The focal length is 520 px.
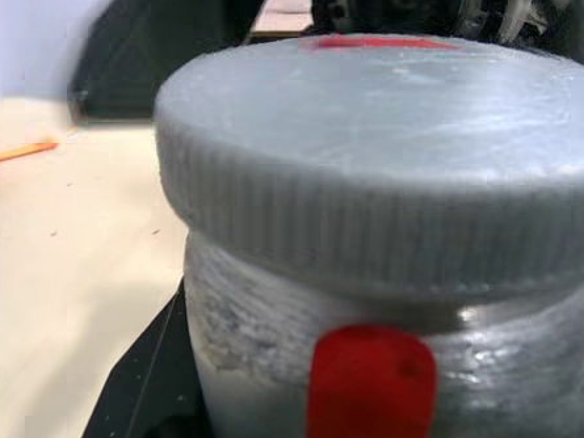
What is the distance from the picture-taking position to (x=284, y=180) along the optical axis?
5.4cm

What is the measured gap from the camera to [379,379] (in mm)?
57

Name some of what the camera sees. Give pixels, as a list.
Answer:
- lid [411,148]
- jar [463,399]

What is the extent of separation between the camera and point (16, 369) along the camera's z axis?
30.4 centimetres

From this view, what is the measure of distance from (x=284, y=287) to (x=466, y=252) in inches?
0.80

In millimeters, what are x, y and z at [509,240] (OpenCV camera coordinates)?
(23, 2, 52)

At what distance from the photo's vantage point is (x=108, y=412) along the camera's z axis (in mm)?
61

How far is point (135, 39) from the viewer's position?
0.277 ft

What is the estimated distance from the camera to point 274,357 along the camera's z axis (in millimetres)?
57

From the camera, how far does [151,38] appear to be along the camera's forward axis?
0.286 feet

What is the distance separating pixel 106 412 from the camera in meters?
0.061

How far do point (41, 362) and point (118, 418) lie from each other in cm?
28.5

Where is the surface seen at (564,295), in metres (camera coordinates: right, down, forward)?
(0.031, 0.009, 0.057)
